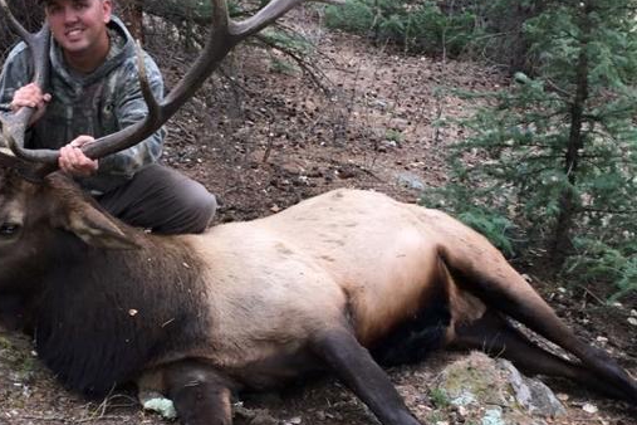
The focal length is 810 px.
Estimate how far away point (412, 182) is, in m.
7.445
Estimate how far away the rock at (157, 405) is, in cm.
399.1
